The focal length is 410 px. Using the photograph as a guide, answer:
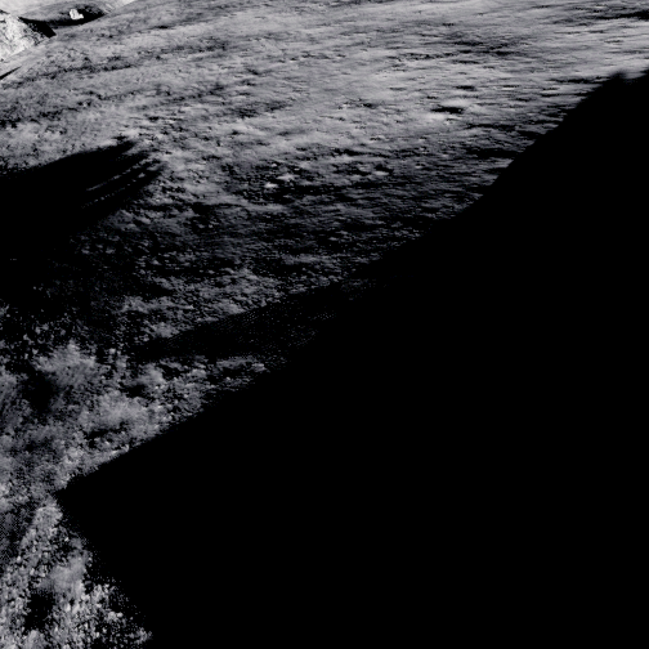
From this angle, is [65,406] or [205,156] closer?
[65,406]

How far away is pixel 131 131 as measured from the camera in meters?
26.2

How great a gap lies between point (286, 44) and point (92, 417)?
38.2m

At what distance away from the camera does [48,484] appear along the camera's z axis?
23.6 feet

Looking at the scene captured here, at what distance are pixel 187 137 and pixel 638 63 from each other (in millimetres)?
22924

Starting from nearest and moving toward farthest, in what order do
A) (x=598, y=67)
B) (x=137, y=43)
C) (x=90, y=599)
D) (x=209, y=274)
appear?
1. (x=90, y=599)
2. (x=209, y=274)
3. (x=598, y=67)
4. (x=137, y=43)

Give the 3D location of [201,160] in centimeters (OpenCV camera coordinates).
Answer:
(-618, -828, 2076)

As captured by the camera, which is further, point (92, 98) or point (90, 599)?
point (92, 98)

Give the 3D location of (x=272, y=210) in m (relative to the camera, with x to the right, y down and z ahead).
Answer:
(-1.92, -4.22, 15.22)

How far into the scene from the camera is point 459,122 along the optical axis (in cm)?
1799

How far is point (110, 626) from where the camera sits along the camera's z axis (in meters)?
3.93

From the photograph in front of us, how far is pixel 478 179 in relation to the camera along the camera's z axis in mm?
13254

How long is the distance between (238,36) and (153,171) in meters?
30.8

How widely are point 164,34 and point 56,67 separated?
1365cm

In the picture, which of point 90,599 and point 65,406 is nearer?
point 90,599

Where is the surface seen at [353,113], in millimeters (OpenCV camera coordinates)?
(1521, -11009, 21459)

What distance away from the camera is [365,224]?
12438mm

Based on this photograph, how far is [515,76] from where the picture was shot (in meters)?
20.8

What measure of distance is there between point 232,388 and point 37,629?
3.97 m

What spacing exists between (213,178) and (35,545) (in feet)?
53.4

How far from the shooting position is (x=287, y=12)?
156 feet

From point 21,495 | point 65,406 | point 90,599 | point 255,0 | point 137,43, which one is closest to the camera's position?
point 90,599

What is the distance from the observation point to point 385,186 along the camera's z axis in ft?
48.0
